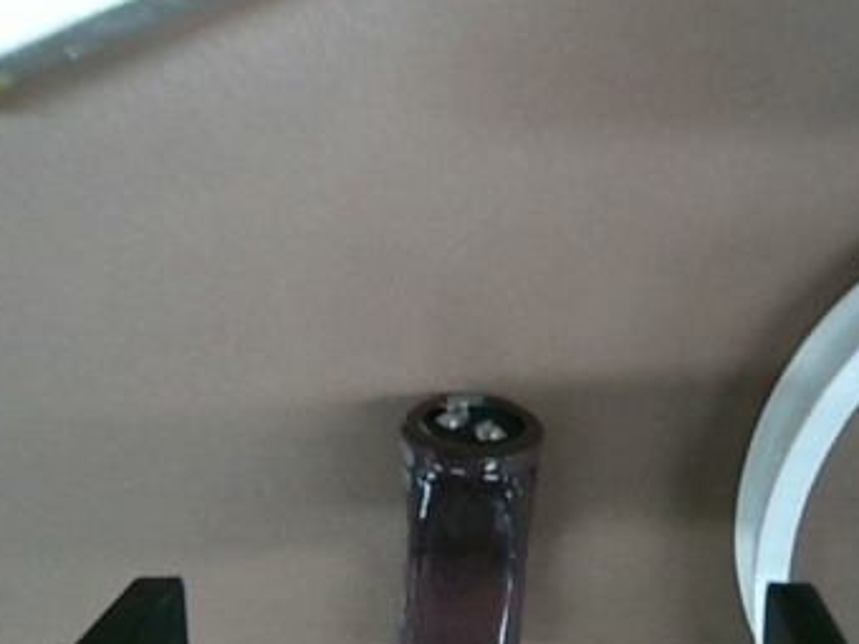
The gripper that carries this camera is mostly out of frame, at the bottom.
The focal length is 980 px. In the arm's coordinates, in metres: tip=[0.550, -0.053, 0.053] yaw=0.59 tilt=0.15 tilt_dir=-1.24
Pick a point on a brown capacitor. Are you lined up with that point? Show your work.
Brown capacitor: pixel (468, 551)
Going straight down, the gripper lands at: (492, 531)
Error right in the image ~ -0.006 m
Error up in the image ~ -0.005 m
Image right, in the arm's axes = (cos(yaw), sin(yaw)) = (cos(0.59), sin(0.59)) = (0.831, 0.556)
Image up, in the arm's axes = (-sin(yaw), cos(yaw)) = (-0.556, 0.831)
Move = error right * image right + error up * image up = -0.006 * (0.831, 0.556) + (-0.005) * (-0.556, 0.831) = (-0.002, -0.007) m
Goal = tip + move = (0.550, -0.053) + (-0.002, -0.007) = (0.548, -0.060) m
Distance to move = sqrt((-0.002)**2 + (-0.007)**2) = 0.007 m
Lined up (within 0.02 m)? 0.007 < 0.02, so yes
